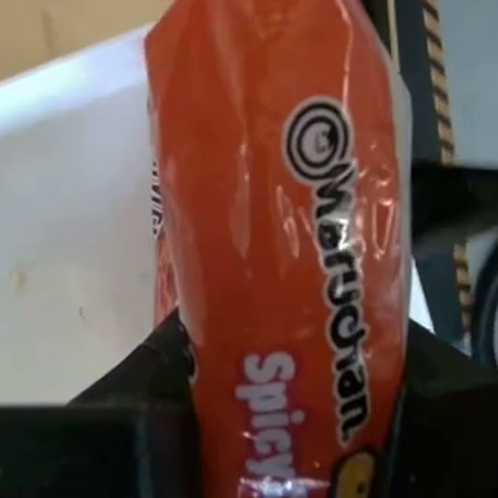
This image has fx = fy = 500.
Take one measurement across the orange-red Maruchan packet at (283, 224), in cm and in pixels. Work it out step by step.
Real size ≈ 3.2 cm
Edge pixels: (164, 234), (407, 214)
Apparent size = √((407 − 164)² + (234 − 214)²) = 244 px
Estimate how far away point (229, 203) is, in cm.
6.0
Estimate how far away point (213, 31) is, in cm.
6.1
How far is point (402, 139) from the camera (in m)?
0.066
